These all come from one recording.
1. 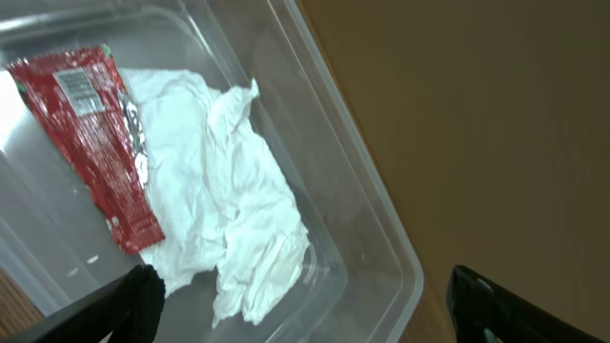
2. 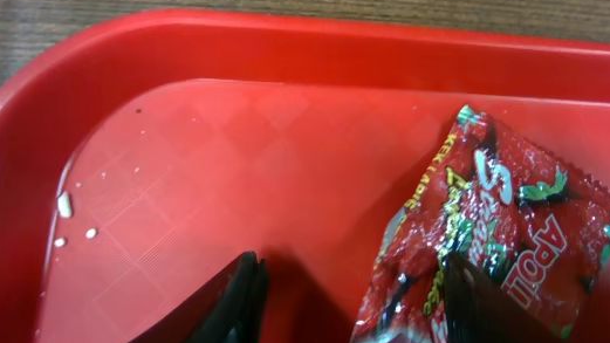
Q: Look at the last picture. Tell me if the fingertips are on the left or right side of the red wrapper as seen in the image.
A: left
